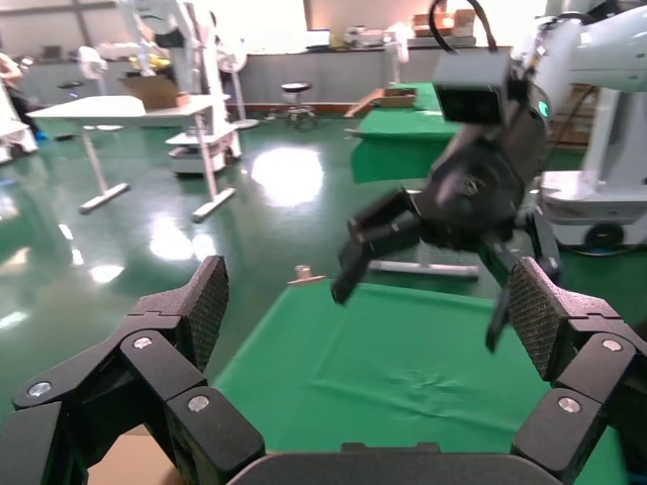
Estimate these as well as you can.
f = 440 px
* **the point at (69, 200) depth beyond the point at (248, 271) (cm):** 103
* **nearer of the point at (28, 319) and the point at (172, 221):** point at (28, 319)
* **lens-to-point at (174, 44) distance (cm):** 322
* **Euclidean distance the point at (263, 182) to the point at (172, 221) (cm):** 81
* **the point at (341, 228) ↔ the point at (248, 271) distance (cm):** 66
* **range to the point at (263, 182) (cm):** 346
